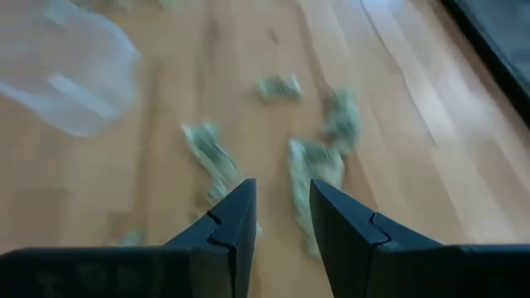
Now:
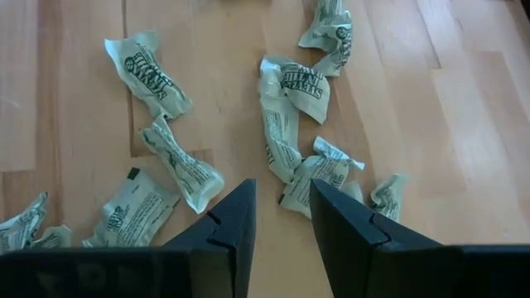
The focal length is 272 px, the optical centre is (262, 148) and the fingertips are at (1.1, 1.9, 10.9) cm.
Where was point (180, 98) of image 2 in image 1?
[232, 167]
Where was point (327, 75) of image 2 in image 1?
[341, 154]
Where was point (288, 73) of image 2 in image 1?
[310, 151]
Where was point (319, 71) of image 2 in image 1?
[334, 150]
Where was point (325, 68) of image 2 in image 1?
[339, 148]
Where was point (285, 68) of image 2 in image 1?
[308, 147]
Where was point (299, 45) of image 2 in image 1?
[319, 131]
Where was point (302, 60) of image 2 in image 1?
[321, 142]
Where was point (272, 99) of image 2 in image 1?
[298, 170]
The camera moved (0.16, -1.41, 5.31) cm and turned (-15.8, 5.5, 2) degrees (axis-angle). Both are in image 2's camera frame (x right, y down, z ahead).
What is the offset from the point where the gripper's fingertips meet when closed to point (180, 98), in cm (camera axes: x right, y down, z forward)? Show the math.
In image 1: (232, 167)
Lens distortion: small
Without the rotation = (232, 167) rotated by (15.8, -5.5, -2) degrees = (204, 92)
Parallax in x = 204 - 180 = 24 px
Pixels from centre = 204 - 262 = -58 px
Depth = (focal length * move right - pixels from centre * move ahead) / parallax = (272 * 0.16 - (-58) * 5.31) / 24 = (43.52 - (-307.98)) / 24 = 351.5 / 24 = 14.6 cm
Right of the camera = (x - centre x) * depth / focal length = (180 - 262) * 14.6 / 272 = -4.4 cm
Down from the camera = (y - centre y) * depth / focal length = (98 - 148) * 14.6 / 272 = -2.7 cm
Offset = (right, down, depth) - fingertips = (-4.4, -2.7, 14.6) - (1.1, 1.9, 10.9) = (-5.5, -4.6, 3.7) cm
Between the fingers? no
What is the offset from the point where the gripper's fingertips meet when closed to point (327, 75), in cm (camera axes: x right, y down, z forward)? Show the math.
In image 1: (341, 154)
Lens distortion: small
Without the rotation = (341, 154) rotated by (15.8, -5.5, -2) degrees = (314, 76)
Parallax in x = 314 - 327 = -13 px
Pixels from centre = 314 - 262 = 52 px
Depth = (focal length * move right - pixels from centre * move ahead) / parallax = (272 * 0.16 - 52 * 5.31) / (-13) = (43.52 - 276.12) / (-13) = -232.6 / (-13) = 17.9 cm
Right of the camera = (x - centre x) * depth / focal length = (327 - 262) * 17.9 / 272 = 4.3 cm
Down from the camera = (y - centre y) * depth / focal length = (75 - 148) * 17.9 / 272 = -4.8 cm
Offset = (right, down, depth) - fingertips = (4.3, -4.8, 17.9) - (1.1, 1.9, 10.9) = (3.2, -6.7, 7.0) cm
Between the fingers? no
